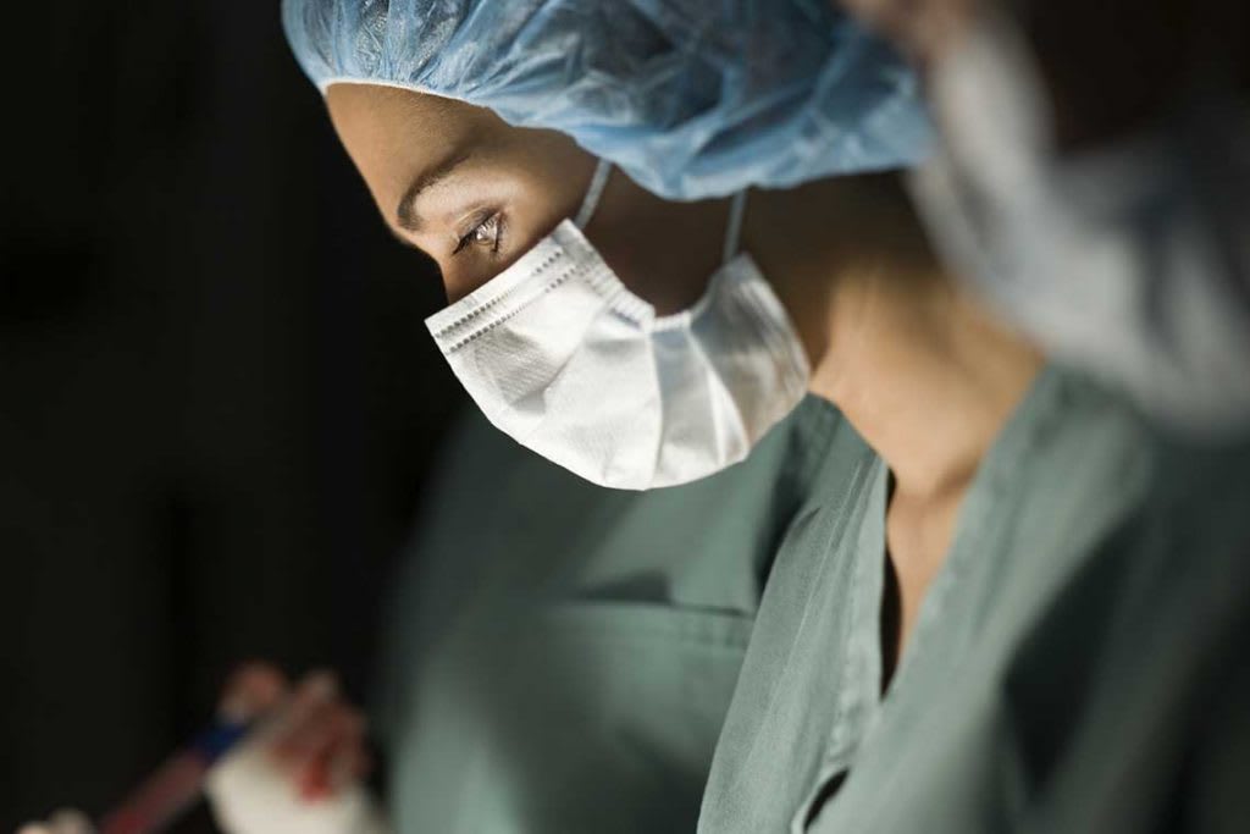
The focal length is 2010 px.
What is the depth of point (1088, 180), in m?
0.477
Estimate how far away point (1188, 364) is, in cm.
48.0
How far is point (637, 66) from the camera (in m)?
0.597
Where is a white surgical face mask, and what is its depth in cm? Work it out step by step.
Location: (625, 363)
Edges: (426, 325), (805, 388)
Size in pixels = √((805 - 426)² + (388 - 325)²) = 384 px
Physical size ≈ 12.5 cm
Distance = focal length × physical size / size in pixels = 2010 × 12.5 / 384 = 65.4 cm
